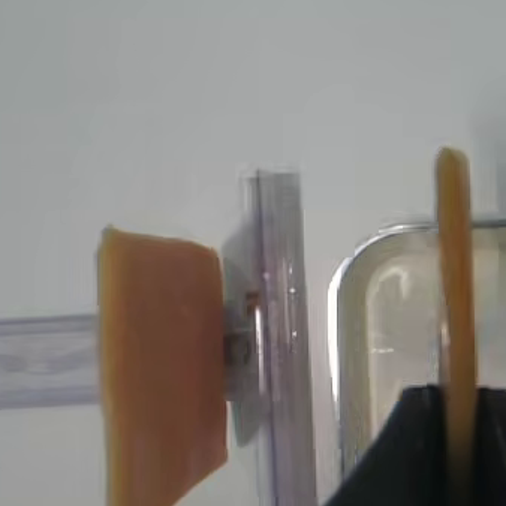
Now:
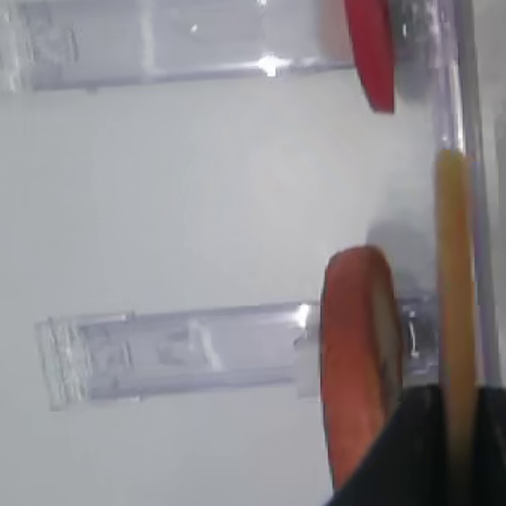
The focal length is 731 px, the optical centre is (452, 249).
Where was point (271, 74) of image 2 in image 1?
out of view
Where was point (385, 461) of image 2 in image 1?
on the gripper
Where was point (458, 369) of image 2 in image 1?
moved
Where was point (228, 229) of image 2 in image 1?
out of view
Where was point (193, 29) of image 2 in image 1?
out of view
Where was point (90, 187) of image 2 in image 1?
out of view
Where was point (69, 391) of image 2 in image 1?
out of view
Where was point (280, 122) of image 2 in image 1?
out of view
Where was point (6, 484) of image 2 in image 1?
out of view
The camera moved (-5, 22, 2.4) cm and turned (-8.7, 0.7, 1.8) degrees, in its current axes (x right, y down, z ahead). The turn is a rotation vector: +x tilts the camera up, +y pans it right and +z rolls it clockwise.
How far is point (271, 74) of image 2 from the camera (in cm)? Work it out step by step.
In image 1: out of view, so can't triangulate
Estimated depth ~ 29.0 cm
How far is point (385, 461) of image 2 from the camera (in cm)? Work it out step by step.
In image 1: it moves with the camera, so can't triangulate
Estimated depth ~ 9.1 cm
